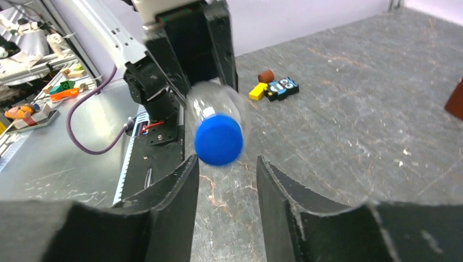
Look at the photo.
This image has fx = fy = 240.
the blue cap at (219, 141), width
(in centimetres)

It's about 2.9 cm across.

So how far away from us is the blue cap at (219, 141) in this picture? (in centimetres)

I'd say 13.9 cm.

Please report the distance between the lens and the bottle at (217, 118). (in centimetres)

Its depth is about 14.1 cm.

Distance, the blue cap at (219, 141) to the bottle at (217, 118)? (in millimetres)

That's roughly 14 mm.

